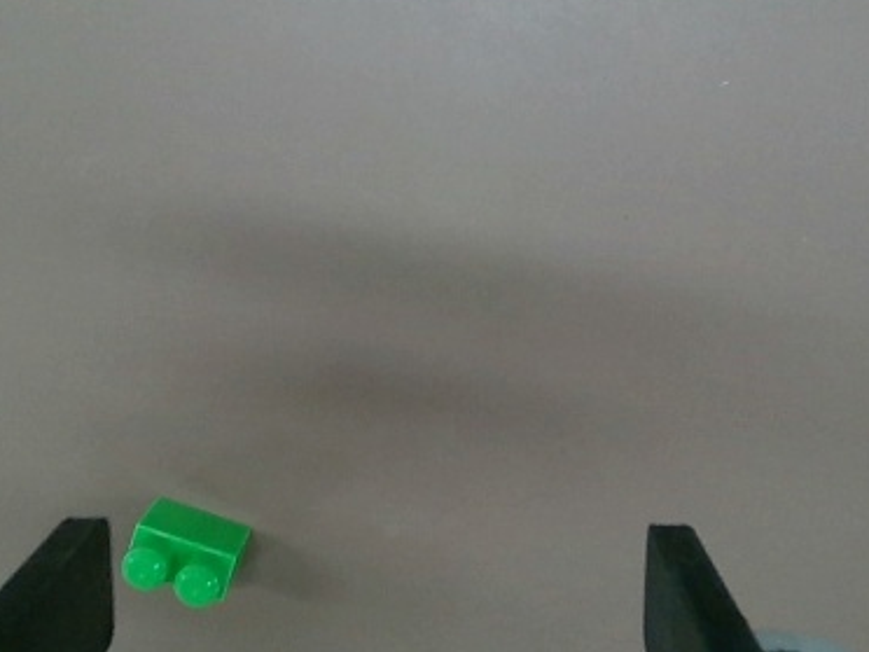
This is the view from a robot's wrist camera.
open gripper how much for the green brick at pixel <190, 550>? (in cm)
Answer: 6.3 cm
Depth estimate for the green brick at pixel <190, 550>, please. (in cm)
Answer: 52.7 cm
